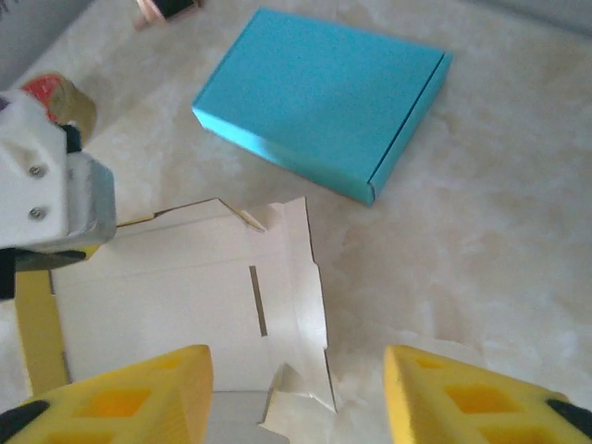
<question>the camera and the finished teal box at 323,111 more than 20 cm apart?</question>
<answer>yes</answer>
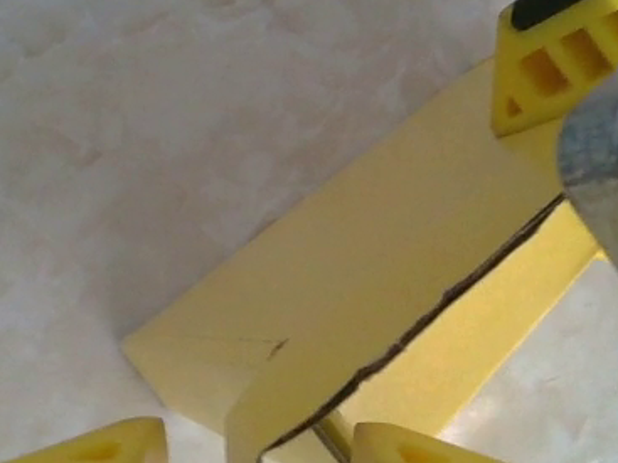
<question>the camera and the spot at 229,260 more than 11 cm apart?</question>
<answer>yes</answer>
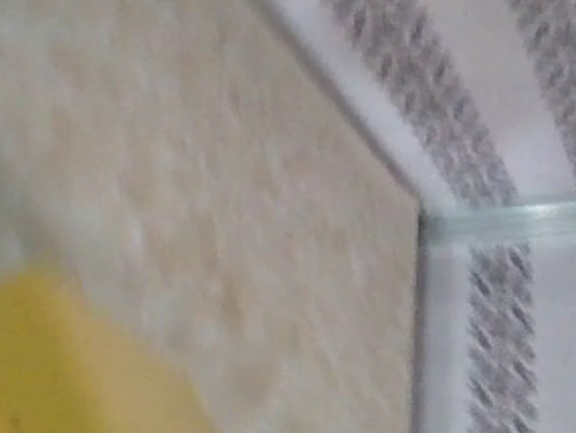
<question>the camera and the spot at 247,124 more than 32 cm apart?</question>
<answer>yes</answer>
